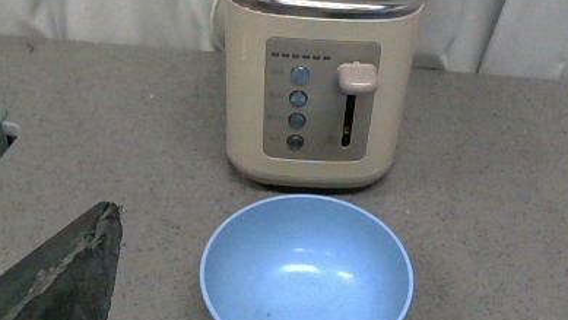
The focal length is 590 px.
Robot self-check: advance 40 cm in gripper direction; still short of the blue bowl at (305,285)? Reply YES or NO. NO
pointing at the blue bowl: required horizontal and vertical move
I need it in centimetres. left: 1 cm / down: 25 cm
